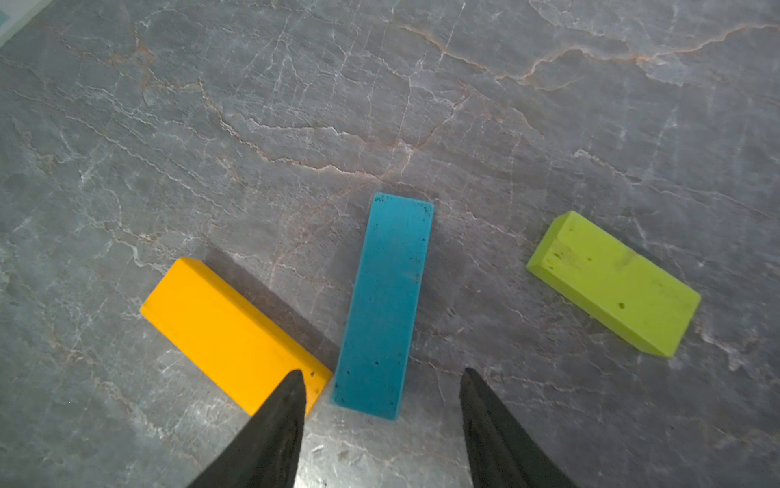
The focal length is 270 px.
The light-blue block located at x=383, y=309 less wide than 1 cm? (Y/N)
N
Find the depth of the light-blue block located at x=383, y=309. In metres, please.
0.121 m, roughly.
